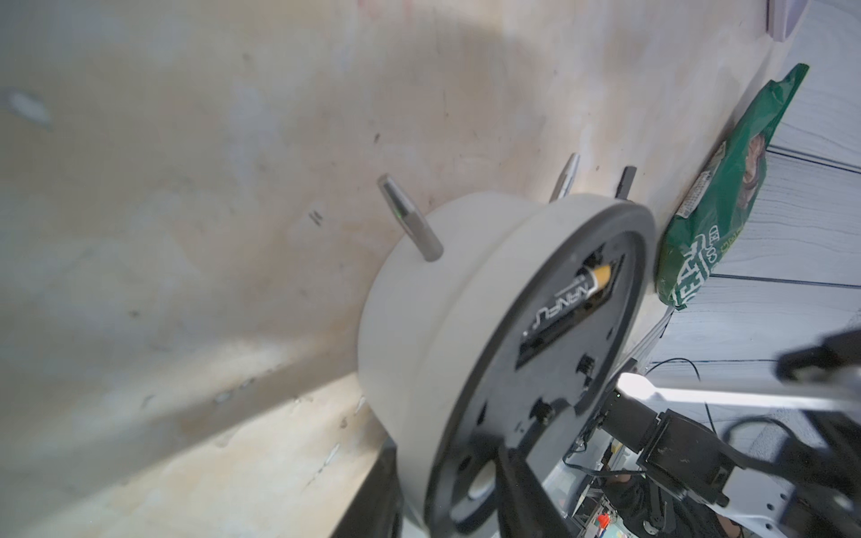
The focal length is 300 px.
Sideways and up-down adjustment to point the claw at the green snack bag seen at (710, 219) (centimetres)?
right by 28.1 cm, up by 0.3 cm
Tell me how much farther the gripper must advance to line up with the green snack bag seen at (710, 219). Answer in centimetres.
~24.6 cm
